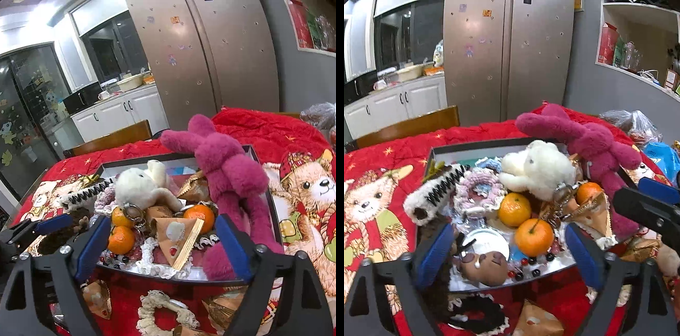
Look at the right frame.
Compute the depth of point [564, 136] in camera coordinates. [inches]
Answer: 9.3 inches
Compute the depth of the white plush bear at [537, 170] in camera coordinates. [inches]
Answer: 5.9 inches
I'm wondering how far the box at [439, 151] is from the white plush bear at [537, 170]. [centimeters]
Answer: 17.5 centimeters
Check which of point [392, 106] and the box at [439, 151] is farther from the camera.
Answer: Point [392, 106]
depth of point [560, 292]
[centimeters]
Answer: 12.7 centimeters
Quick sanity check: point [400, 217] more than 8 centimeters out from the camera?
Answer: Yes
